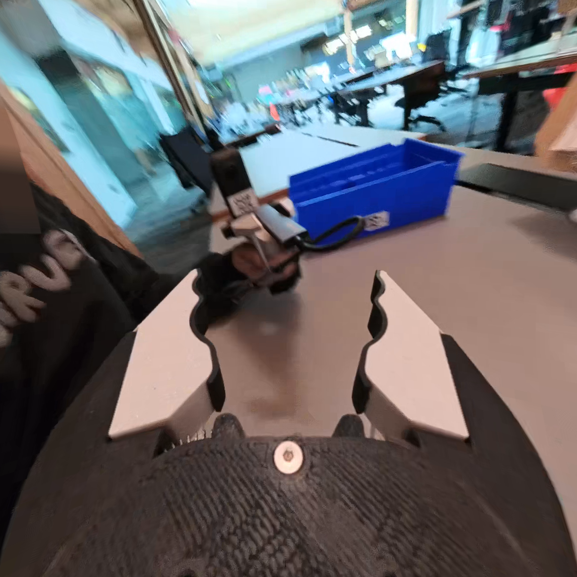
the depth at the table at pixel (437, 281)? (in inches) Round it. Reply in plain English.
The table at pixel (437, 281) lies at roughly 13 in from the camera.
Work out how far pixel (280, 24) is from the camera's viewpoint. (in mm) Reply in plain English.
Pixel (280, 24) appears at a camera distance of 4788 mm.
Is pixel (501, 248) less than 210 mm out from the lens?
no
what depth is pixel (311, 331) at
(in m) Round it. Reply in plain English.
The z-distance from the camera to pixel (311, 331) is 0.33 m.
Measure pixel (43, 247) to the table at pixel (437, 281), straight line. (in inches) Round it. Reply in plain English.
The distance of pixel (43, 247) from the table at pixel (437, 281) is about 20 in.
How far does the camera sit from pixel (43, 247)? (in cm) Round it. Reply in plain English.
The estimated depth of pixel (43, 247) from the camera is 30 cm.
